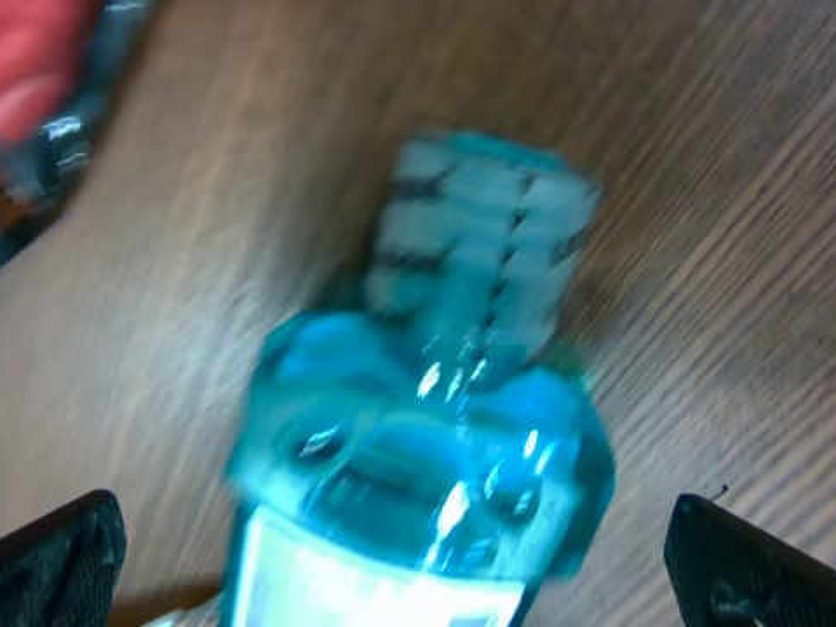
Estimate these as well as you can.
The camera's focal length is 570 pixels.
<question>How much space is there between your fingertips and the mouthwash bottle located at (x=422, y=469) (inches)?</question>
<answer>Close to 0.4 in.</answer>
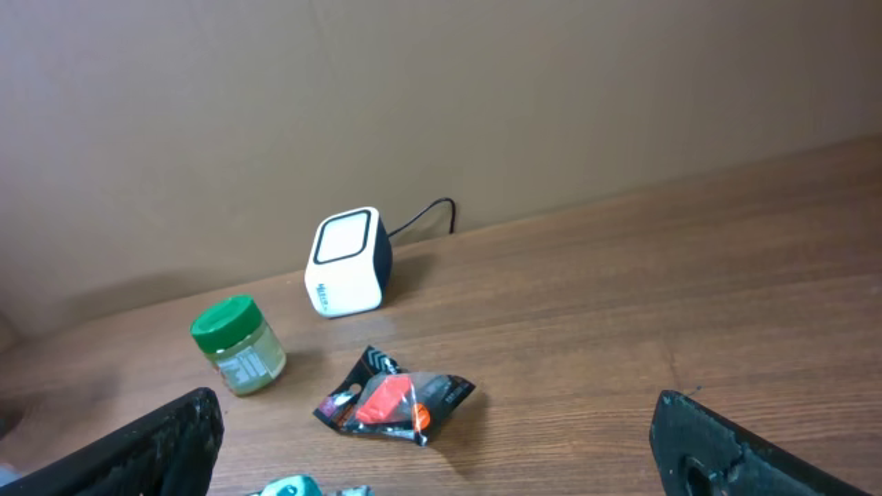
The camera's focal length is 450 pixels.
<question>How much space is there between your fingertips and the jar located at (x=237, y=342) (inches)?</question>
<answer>Close to 15.3 in.</answer>
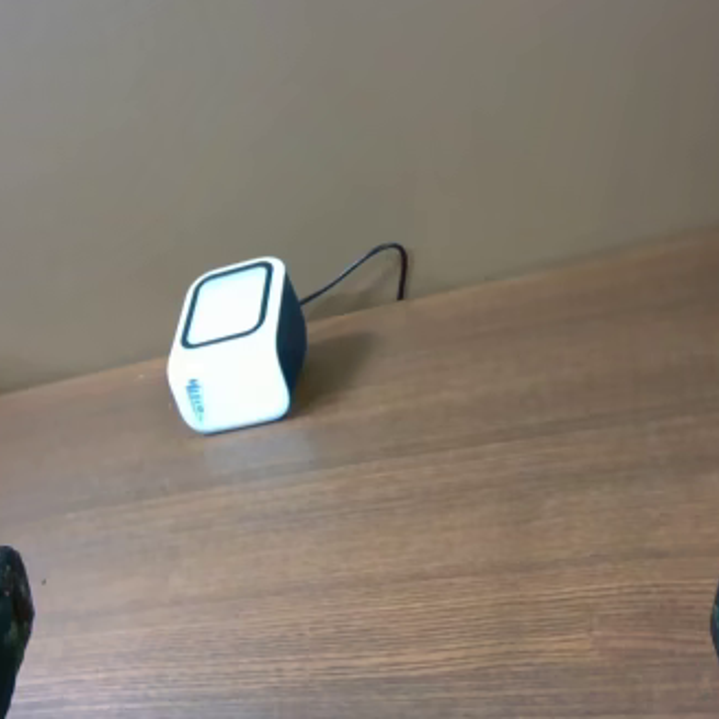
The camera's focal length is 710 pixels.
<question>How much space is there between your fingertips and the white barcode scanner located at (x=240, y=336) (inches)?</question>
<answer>Close to 17.2 in.</answer>
